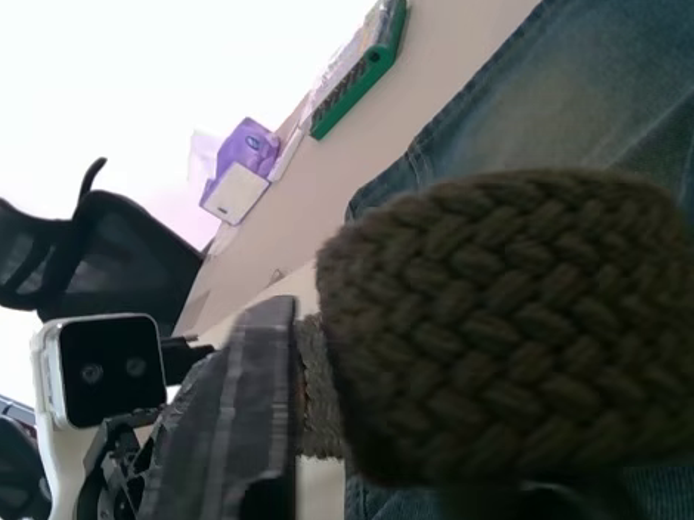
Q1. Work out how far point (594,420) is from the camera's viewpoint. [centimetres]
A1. Approximately 6.5 cm

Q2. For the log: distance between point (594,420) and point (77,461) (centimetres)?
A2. Approximately 19.2 cm

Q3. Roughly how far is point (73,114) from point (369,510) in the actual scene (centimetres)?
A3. Approximately 120.8 cm

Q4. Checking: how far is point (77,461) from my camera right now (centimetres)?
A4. Approximately 20.2 cm

